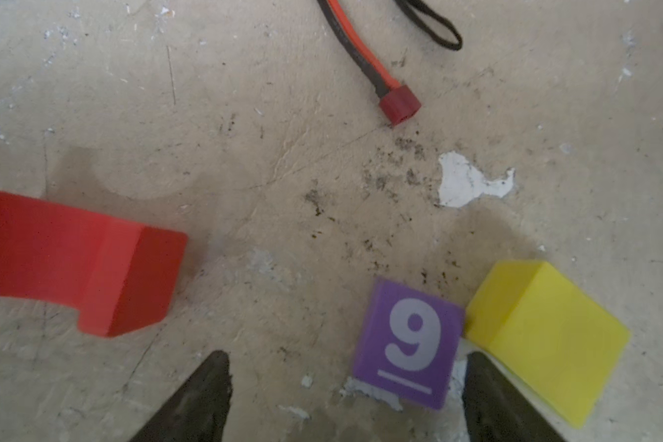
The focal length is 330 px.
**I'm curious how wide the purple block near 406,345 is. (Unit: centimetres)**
2.9

